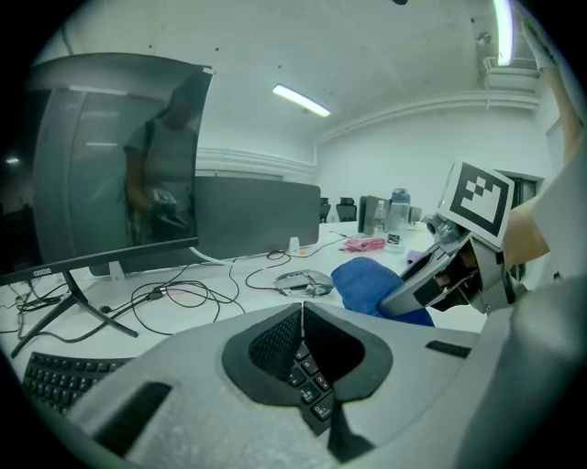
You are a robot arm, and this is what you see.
Does the surface at (x=304, y=245) appear closer to the camera than the surface at (x=360, y=130) in this picture? Answer: yes
the depth at the surface at (x=249, y=122), in m? Answer: 2.54 meters
Compute the depth of the surface at (x=412, y=192) in camera coordinates. Measure in m. Answer: 2.05 meters
Does the surface at (x=291, y=329) appear deeper in the image than the surface at (x=289, y=123)? Answer: no
